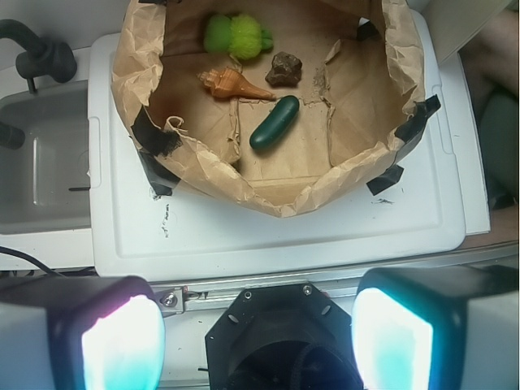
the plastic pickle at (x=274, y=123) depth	28 centimeters.
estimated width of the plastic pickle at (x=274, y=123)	3 centimeters.
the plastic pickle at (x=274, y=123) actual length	7 centimeters.
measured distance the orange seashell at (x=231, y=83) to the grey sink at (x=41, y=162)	25 centimeters.
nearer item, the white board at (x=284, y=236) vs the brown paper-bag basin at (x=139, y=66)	The brown paper-bag basin.
